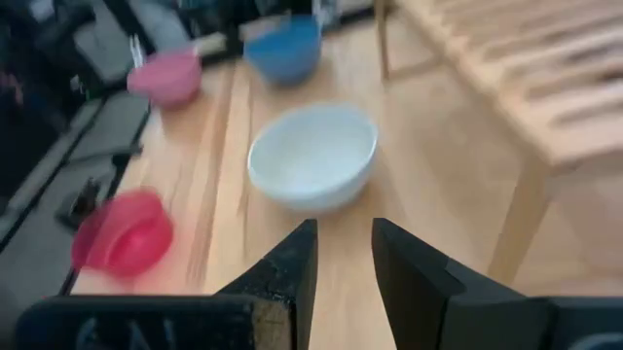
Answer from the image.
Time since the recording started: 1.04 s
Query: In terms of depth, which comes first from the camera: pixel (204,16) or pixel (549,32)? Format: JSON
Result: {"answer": "pixel (549,32)"}
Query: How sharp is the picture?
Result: It's quite blurry.
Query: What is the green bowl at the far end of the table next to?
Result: That bowl is blue, not green; it's near a pink bowl.
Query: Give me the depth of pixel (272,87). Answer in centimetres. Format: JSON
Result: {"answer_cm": 60.1}
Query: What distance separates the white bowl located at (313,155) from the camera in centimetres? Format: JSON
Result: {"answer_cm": 41.0}
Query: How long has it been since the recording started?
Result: 1.04 seconds
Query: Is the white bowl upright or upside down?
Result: Upright
